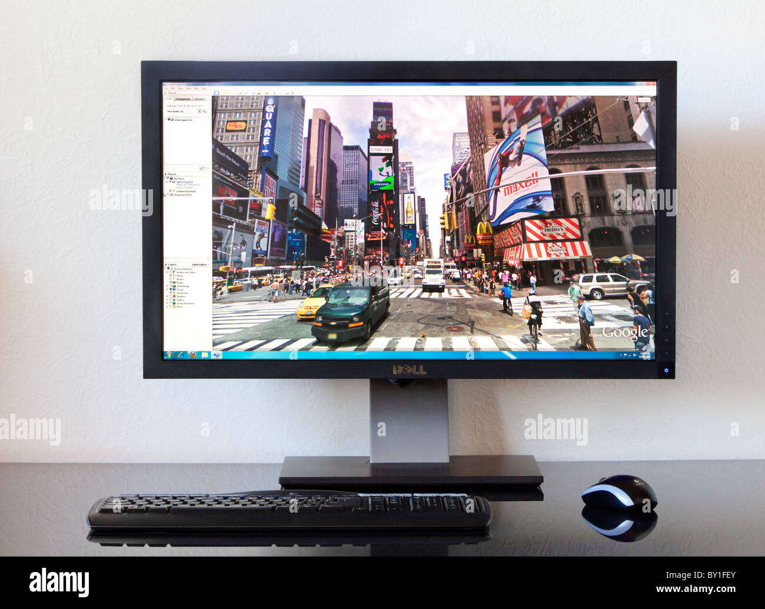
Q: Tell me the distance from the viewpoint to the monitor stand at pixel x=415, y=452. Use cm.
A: about 91.6 cm
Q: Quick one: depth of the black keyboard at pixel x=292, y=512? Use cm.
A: about 72.9 cm
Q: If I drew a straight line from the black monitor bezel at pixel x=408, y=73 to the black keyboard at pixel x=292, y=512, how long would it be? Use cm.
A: about 53.4 cm
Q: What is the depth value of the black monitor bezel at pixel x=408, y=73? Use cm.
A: about 87.7 cm
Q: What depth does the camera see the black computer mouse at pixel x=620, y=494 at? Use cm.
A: about 79.1 cm
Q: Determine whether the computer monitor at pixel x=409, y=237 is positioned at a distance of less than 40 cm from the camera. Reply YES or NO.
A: NO
